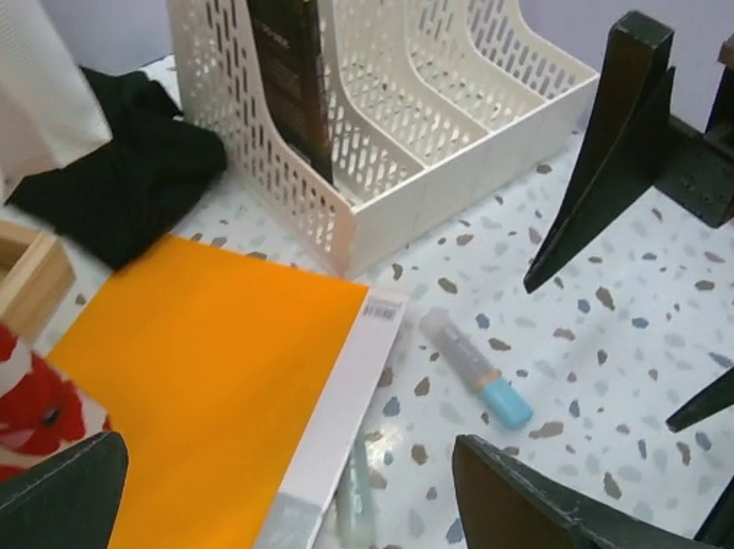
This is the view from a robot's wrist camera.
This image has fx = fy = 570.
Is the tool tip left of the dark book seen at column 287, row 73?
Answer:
nope
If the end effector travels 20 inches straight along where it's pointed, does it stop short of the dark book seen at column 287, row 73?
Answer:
nope
